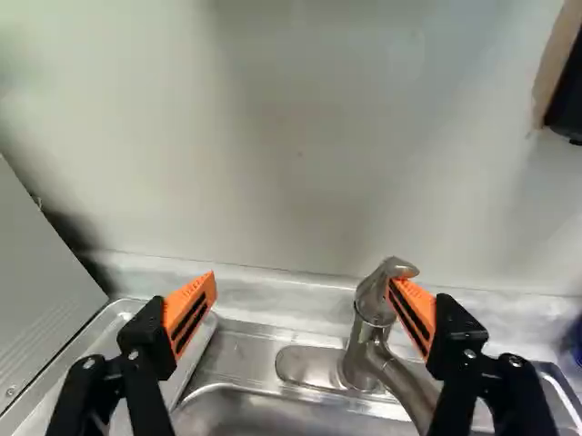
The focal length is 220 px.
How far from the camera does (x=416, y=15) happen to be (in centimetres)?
18.2

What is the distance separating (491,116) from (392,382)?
0.274m

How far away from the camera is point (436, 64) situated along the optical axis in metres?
0.198

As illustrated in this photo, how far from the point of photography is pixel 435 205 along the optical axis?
0.907ft

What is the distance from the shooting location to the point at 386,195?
0.279m

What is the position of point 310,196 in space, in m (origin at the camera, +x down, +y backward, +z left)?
(-0.042, -0.298, -0.015)

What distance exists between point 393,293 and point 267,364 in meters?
0.281

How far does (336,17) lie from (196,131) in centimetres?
19.3

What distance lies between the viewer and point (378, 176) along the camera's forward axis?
267 millimetres

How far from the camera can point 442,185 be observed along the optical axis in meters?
0.261

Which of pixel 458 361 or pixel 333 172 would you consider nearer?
pixel 458 361

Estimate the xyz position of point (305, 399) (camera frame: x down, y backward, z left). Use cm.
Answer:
(25.3, -31.7, -0.8)

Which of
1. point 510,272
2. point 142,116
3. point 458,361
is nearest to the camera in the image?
point 458,361

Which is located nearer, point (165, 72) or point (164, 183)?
point (165, 72)

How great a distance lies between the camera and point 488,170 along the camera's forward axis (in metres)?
0.243

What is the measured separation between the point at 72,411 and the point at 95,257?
479 mm

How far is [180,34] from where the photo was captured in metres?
0.216

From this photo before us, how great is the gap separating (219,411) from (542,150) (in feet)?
1.737

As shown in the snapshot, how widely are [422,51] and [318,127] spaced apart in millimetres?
115

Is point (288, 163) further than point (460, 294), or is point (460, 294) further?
point (460, 294)

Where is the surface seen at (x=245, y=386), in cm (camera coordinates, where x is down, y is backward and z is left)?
(24.4, -33.0, 8.3)

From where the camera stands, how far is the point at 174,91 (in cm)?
24.8

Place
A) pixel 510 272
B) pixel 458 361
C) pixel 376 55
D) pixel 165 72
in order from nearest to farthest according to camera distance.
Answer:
pixel 458 361, pixel 376 55, pixel 165 72, pixel 510 272
